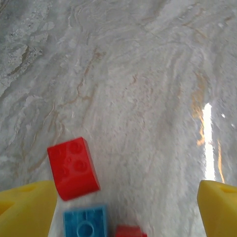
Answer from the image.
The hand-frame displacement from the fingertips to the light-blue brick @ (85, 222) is 30 mm left, 61 mm down and 28 mm forward.
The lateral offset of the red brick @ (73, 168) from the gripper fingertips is 44 mm left.
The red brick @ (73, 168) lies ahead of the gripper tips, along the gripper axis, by 57 mm.
